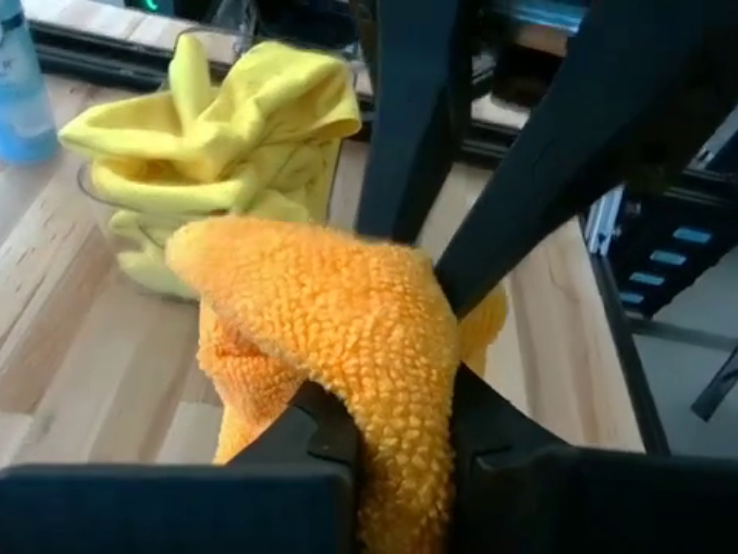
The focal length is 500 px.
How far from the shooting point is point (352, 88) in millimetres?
426

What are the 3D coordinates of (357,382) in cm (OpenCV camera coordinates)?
(-0.2, 1.5, 7.2)

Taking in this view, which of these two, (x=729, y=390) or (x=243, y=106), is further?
(x=729, y=390)

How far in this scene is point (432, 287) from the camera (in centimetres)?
9.6

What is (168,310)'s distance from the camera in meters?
0.387

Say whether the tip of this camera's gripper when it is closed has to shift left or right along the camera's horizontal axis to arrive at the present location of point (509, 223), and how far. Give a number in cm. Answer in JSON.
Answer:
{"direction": "right", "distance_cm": 2.4}

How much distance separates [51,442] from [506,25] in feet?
1.134

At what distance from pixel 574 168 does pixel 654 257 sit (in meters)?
0.681

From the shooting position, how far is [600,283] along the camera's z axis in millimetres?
522

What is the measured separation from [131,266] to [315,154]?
0.171 m

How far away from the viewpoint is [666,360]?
1676mm

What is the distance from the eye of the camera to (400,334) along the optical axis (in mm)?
79

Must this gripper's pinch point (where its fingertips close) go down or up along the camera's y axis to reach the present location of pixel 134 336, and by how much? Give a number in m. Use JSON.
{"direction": "down", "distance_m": 0.025}

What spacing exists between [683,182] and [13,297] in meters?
0.730

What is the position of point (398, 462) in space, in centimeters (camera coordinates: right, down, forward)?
(0.4, 2.5, 6.7)

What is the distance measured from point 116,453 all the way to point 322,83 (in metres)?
0.317

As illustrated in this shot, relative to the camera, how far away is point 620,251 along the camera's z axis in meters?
0.682

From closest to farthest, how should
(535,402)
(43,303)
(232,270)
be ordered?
(232,270) → (43,303) → (535,402)

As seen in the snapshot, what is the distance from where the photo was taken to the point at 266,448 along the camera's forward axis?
6.2 cm

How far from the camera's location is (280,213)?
13.95 inches

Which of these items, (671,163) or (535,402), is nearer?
(671,163)

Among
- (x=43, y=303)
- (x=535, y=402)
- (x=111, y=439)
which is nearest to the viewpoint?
(x=111, y=439)

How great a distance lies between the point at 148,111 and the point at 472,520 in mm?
396

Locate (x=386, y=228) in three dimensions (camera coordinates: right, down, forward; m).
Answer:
(0.003, -0.010, 0.102)

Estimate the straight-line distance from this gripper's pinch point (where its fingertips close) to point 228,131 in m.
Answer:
0.282

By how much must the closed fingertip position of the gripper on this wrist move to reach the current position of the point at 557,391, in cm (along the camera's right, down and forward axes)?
(15.3, 7.5, 31.4)

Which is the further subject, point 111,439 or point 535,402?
point 535,402
